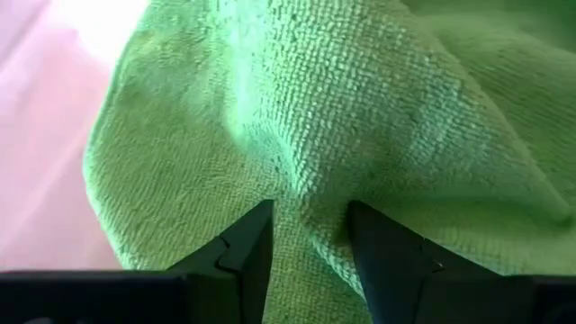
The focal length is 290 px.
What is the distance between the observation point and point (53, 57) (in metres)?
0.18

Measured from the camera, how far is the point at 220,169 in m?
0.13

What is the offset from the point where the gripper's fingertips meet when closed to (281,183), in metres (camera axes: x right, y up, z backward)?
(-0.014, 0.012, -0.012)

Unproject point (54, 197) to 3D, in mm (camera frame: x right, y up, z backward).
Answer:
(-125, -17, -153)

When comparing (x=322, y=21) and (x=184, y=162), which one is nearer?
(x=322, y=21)

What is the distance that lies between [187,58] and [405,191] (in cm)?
11.9

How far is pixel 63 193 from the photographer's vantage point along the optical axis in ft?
0.50

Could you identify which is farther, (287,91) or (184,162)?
(184,162)

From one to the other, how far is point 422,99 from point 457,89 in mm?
11

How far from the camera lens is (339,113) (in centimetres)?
10.1

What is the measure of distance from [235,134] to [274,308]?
0.246ft

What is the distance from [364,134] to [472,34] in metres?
0.07

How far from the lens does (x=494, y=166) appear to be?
10.0cm

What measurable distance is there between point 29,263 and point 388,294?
174 mm

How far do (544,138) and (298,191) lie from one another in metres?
0.10

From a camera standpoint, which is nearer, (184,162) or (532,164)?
(532,164)

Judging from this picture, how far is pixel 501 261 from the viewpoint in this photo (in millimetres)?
99

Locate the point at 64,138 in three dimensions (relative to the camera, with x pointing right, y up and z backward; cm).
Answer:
(-12.6, 1.5, -16.1)

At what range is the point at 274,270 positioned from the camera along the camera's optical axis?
11.2 centimetres

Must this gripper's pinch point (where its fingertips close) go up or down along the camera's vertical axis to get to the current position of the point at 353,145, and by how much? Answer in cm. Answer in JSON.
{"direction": "up", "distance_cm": 2.6}

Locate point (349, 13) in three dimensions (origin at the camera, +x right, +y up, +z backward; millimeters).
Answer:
(21, 53, -101)

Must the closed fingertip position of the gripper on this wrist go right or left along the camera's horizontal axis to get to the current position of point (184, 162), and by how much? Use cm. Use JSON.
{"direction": "left", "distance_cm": 6.0}

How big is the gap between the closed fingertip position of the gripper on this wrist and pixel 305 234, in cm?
1.0

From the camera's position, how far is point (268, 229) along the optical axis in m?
0.09

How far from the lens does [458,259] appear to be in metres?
0.07
